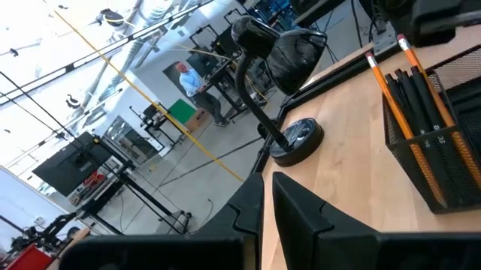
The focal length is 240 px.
<question>Which direction along each gripper axis, and how far, to get the fingertips on the black organizer at (x=455, y=75)? I need it in inches.</question>
<answer>10.5 to the right, 1.0 up, 8.9 forward</answer>
<question>To grab the orange pencil at (x=400, y=117), do I steer left or right?</question>
<answer>right</answer>
